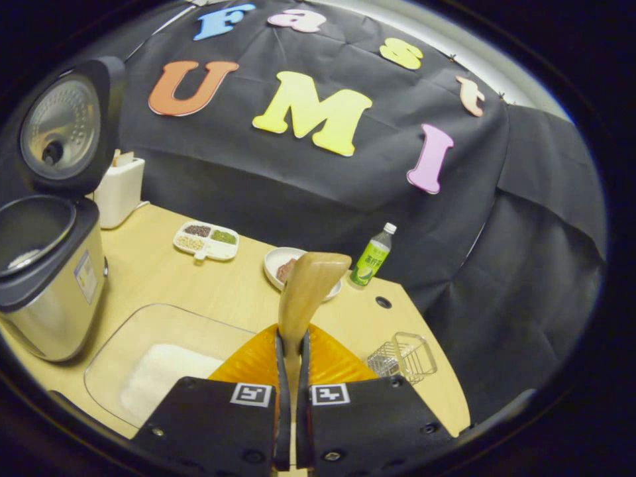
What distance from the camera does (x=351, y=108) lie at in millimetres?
599

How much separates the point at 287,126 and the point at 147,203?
1.756 ft

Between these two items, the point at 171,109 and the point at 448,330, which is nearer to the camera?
the point at 171,109

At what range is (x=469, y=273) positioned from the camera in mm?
815

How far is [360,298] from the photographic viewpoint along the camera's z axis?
1.737 ft

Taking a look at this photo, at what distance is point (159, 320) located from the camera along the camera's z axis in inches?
8.87

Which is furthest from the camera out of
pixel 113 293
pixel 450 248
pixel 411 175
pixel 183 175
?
pixel 450 248

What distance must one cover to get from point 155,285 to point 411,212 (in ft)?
2.721

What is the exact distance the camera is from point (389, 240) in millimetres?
542

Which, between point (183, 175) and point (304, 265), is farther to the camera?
point (183, 175)

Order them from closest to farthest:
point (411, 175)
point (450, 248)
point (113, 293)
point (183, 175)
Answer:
point (113, 293) → point (183, 175) → point (411, 175) → point (450, 248)

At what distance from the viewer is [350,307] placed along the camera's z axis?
1.552 feet

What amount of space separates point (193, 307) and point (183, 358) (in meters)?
0.110

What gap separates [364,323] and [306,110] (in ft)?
2.345

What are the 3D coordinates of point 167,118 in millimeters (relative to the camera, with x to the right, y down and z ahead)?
(-481, -467, 465)

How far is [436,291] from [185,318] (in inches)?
42.24

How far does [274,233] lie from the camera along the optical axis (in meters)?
0.717

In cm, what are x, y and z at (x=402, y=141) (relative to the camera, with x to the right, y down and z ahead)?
(32.1, -39.7, 66.1)

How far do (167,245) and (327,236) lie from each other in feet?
1.696

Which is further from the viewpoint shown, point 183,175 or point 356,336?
point 183,175

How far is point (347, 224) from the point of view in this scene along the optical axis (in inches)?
29.35

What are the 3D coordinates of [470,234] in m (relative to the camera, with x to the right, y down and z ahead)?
(0.746, -0.028, 0.834)

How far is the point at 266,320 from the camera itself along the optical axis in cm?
33.8
